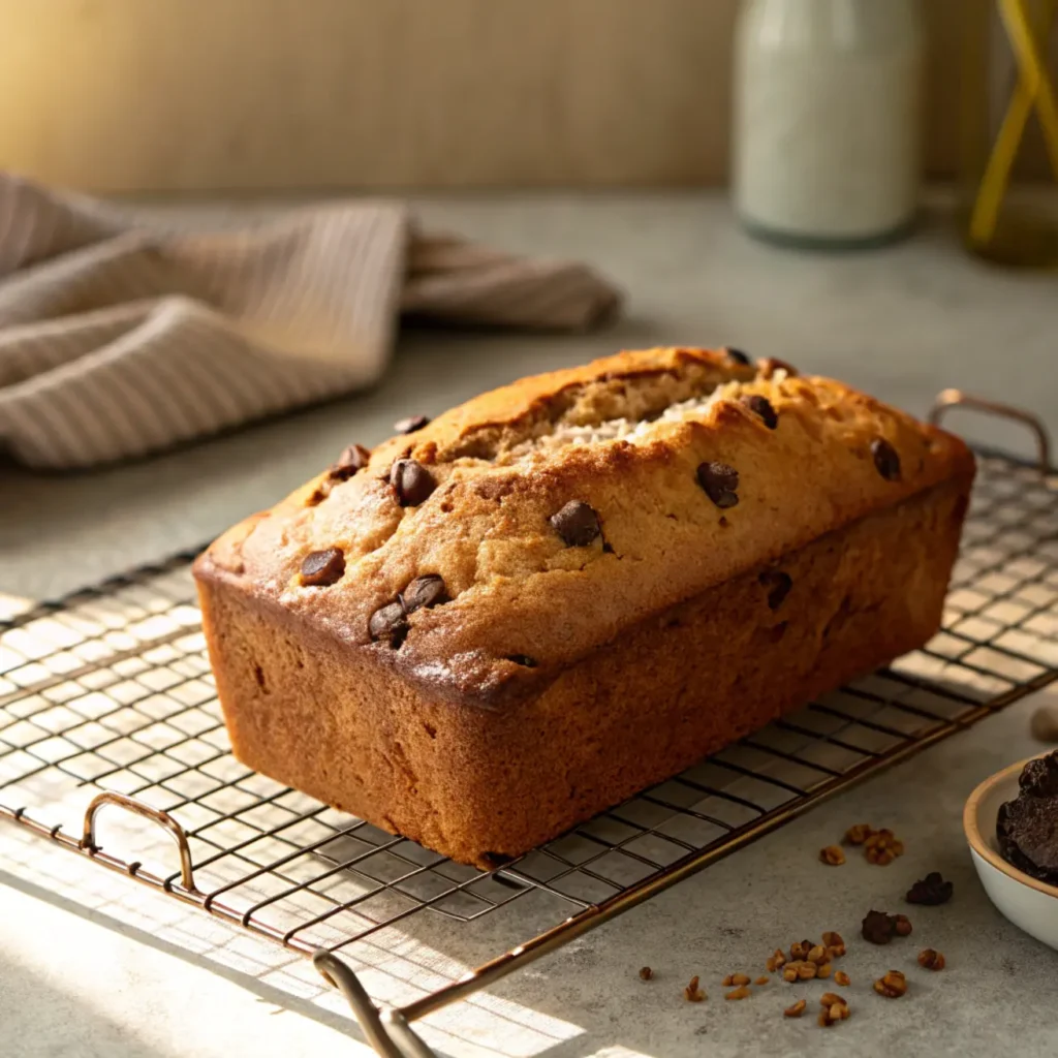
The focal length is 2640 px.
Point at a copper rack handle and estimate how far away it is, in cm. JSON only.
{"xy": [1001, 411], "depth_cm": 87.6}
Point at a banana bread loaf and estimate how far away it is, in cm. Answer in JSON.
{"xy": [576, 592], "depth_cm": 68.7}
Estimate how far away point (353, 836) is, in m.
0.723
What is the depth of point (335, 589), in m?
0.699
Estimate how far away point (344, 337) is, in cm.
105.0
